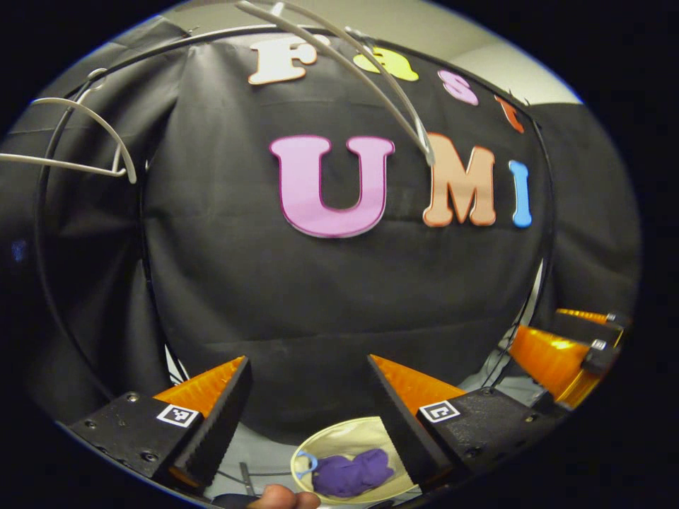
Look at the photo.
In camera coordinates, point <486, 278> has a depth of 0.637 metres.
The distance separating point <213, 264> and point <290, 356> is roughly 0.331 metres.
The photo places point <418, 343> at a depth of 0.626 metres.
